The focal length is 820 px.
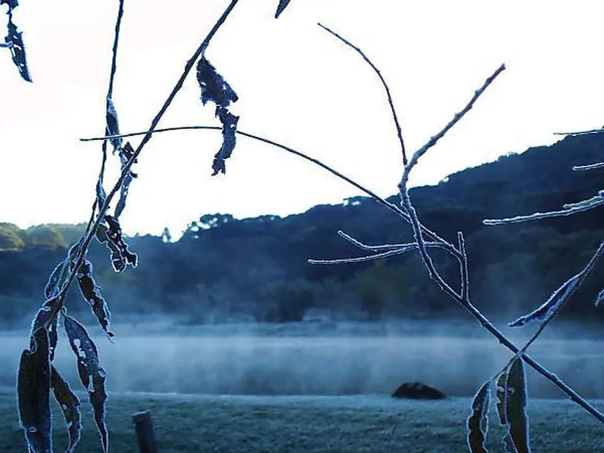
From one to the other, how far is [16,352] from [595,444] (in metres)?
8.33

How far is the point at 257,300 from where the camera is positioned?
10853mm

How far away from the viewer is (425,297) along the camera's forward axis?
392 inches

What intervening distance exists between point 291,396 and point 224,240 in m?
4.18

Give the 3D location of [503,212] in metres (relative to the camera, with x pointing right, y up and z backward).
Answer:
(2.17, 0.15, -8.81)

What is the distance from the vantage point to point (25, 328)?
11.2m

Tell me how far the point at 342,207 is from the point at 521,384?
9.50 metres

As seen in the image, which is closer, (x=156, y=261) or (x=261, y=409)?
(x=261, y=409)

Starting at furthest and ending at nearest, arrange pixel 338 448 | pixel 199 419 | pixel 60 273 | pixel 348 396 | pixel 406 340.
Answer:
pixel 406 340 → pixel 348 396 → pixel 199 419 → pixel 338 448 → pixel 60 273

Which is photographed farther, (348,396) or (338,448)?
(348,396)

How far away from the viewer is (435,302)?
9988mm

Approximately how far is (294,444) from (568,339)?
17.6 ft

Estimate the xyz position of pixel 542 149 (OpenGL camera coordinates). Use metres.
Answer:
(2.77, 0.89, -9.46)

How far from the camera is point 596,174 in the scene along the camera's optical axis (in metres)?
7.98

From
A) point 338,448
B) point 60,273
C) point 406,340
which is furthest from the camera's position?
point 406,340

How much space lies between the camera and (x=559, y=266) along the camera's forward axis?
7853 millimetres

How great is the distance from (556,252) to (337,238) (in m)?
2.16

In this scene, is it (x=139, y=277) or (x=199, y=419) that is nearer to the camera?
(x=199, y=419)

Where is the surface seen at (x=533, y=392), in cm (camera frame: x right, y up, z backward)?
(211, -151, -746)

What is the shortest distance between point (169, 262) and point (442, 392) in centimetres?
532

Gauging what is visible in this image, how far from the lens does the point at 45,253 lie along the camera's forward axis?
10486 mm

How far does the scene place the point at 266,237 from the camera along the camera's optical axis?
34.2ft

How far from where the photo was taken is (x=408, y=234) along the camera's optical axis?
739 centimetres
